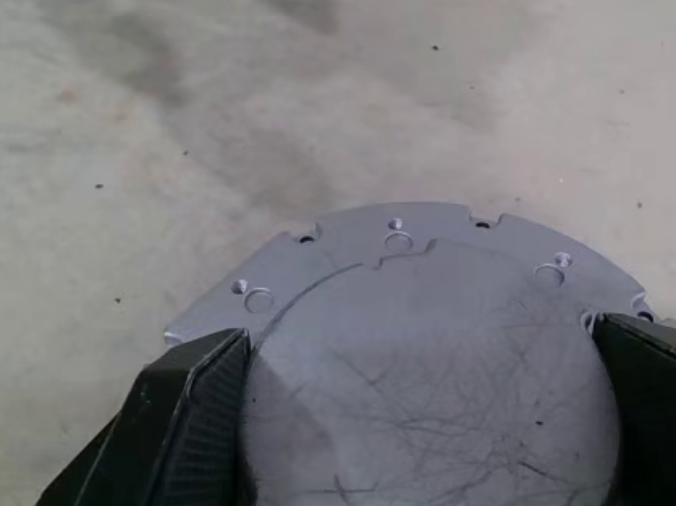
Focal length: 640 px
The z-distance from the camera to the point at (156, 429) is 7.0 cm.
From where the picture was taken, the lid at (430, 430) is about 8.9 cm away.
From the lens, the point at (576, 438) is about 8.7 cm away.
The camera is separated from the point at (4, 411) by 14.1 cm.
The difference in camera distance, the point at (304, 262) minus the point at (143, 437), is 4.6 cm.
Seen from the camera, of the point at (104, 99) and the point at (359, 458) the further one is the point at (104, 99).
